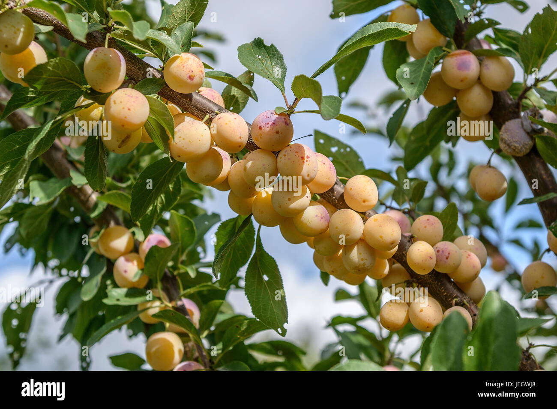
**Distance of the green leaf at pixel column 265, row 290 from the lens? Use cm.**
44.9 centimetres

**depth of the ripe mirabelle plum at pixel column 104, row 69
Use cm.**
36.4 centimetres

**Looking at this photo, would you say the spot at column 188, row 100 is nearer to the camera than the spot at column 496, row 339? Reply YES or NO.**
NO

**Give me the range from the camera to the spot at column 279, row 128. Use cm.**
38.3 centimetres

